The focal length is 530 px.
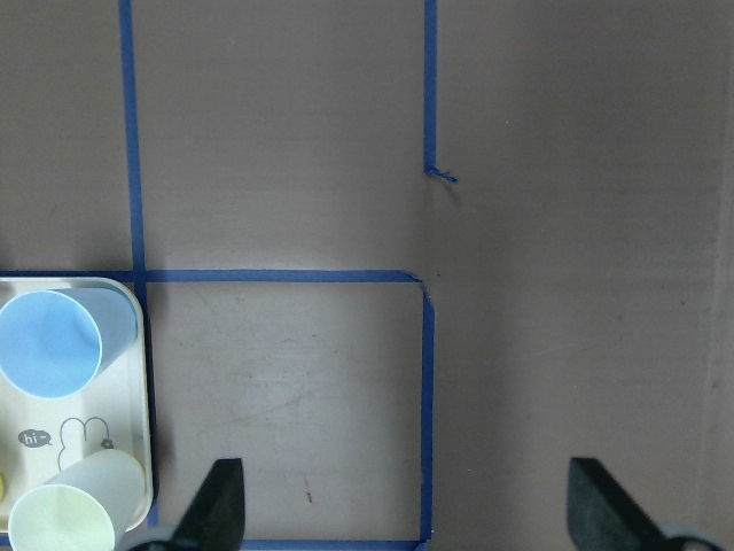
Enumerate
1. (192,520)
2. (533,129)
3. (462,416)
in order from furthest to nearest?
(462,416), (533,129), (192,520)

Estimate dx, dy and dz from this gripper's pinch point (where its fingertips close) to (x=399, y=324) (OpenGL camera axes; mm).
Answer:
(13, 18, -286)

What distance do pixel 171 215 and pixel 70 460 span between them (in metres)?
0.23

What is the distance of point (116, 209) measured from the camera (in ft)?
1.43

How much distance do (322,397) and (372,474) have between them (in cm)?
8.1

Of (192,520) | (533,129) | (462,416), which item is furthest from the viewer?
(462,416)

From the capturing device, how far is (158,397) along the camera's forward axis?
1.497 feet

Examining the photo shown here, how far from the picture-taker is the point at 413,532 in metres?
0.47

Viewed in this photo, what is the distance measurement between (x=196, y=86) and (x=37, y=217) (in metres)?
0.17

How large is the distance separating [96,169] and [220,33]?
0.485 feet

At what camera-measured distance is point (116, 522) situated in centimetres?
38.8

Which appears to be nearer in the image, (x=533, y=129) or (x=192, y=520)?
(x=192, y=520)

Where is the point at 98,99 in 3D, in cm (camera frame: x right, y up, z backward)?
(-21.7, 14.3, -42.4)

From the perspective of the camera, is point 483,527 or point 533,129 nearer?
point 533,129

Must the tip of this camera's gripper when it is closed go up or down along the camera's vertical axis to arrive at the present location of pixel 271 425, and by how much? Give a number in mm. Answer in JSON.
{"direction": "down", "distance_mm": 69}

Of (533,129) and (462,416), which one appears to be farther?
(462,416)

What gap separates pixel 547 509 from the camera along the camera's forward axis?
0.47 m

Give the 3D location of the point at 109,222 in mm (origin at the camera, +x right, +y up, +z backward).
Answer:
(-214, 46, -437)

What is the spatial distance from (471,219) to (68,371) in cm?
33.9

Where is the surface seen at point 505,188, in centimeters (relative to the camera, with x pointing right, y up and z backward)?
(11.0, 7.2, -43.2)

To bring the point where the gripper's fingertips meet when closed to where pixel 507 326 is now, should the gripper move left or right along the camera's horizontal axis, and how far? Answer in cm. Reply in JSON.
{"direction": "right", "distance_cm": 10.3}

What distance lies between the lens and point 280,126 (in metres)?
0.43

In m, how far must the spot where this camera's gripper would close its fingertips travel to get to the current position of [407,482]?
0.33

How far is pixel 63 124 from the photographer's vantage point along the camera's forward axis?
1.400 feet

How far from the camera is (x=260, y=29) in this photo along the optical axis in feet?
1.37

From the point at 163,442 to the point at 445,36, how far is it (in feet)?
1.35

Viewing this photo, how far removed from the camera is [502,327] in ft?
1.46
